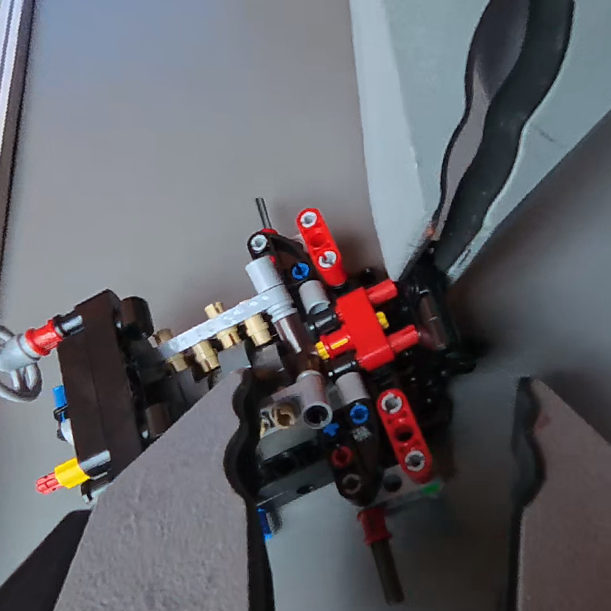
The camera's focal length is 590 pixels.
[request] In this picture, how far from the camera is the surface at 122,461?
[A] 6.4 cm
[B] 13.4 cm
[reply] B
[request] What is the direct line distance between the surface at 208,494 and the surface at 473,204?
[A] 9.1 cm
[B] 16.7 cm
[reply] A
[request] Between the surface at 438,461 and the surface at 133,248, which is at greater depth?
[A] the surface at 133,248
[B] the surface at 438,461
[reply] A
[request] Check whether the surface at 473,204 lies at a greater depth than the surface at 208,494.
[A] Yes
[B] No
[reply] A
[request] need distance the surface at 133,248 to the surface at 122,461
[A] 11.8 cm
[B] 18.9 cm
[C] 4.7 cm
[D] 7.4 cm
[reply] A
